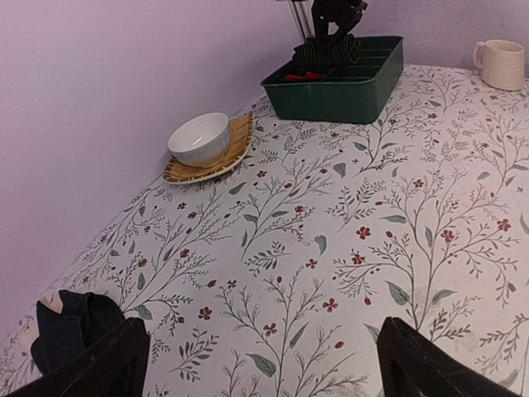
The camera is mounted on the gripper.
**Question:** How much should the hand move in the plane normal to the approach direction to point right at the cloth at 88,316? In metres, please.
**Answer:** 0.242 metres to the left, 0.201 metres down

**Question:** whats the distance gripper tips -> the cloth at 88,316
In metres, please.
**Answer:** 0.348 metres

